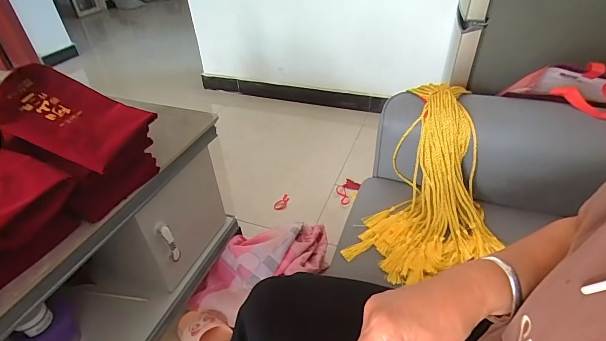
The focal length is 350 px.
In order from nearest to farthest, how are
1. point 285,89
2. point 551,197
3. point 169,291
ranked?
1. point 551,197
2. point 169,291
3. point 285,89

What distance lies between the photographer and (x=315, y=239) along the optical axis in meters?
1.024

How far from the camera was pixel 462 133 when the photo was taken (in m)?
0.647

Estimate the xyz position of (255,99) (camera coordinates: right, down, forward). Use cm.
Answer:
(-26.4, -39.9, 192.9)

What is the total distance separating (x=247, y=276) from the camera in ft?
2.932

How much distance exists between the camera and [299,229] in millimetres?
1048

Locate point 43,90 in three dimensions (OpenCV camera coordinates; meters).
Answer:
(-0.433, -0.133, 0.576)

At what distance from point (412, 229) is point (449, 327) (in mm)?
365

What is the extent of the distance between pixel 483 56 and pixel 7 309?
117.8cm

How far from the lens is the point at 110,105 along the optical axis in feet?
1.981

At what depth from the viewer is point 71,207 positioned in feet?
1.771

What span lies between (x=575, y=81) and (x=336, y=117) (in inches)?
46.56

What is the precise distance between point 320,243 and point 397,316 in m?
0.769

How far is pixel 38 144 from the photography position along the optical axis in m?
0.527

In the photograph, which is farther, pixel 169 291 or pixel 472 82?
pixel 472 82

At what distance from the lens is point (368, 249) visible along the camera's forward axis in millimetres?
617

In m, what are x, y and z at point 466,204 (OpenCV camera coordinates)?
(0.304, 0.063, 0.642)

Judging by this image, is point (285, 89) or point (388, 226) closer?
point (388, 226)

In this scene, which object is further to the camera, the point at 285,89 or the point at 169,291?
the point at 285,89

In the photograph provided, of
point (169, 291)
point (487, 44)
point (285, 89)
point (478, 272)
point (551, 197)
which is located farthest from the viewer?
point (285, 89)

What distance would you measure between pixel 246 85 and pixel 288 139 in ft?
1.249

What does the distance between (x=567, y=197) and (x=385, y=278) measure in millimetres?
382

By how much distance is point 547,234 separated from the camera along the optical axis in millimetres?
349
